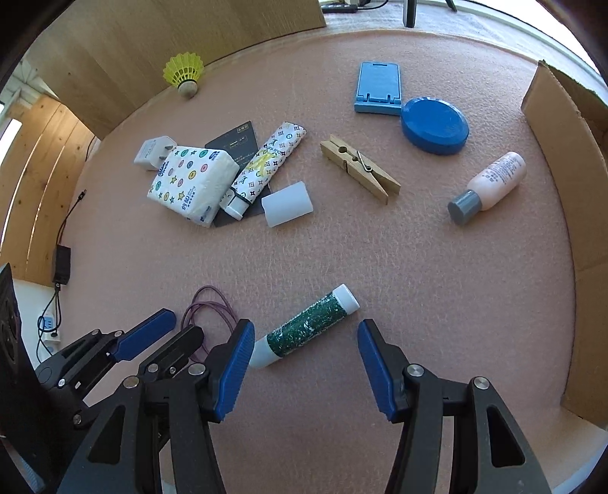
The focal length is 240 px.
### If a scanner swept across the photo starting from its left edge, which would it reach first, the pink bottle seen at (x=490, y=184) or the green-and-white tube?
the green-and-white tube

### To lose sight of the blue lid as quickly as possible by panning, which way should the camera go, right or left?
left

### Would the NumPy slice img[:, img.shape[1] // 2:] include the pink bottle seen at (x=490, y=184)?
yes

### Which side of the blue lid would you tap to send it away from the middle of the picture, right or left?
left

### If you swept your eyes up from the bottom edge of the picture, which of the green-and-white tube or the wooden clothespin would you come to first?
the green-and-white tube

